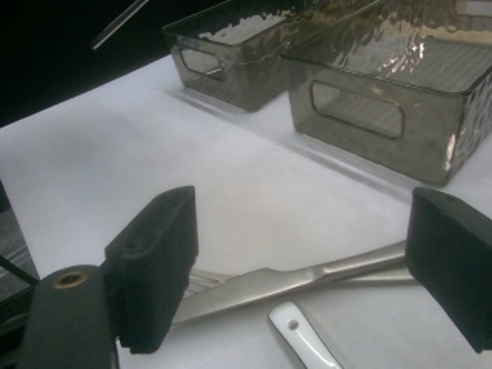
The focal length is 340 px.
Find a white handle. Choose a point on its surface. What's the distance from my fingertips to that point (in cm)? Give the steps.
Where the fingertips would meet: at (298, 204), depth ≈ 11.2 cm
White handle: at (291, 323), depth ≈ 18.1 cm
Forward = object depth - fingertip depth = 18.1 - 11.2 = 6.9 cm
Right of the fingertips ≈ 0.2 cm
Down from the fingertips ≈ 6.9 cm
Straight-line distance = √(forward² + right² + down²) = √(6.9² + 0.2² + 6.9²) = 9.8 cm
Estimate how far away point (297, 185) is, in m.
0.27
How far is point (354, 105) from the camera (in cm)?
32.9
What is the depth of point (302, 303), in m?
0.20
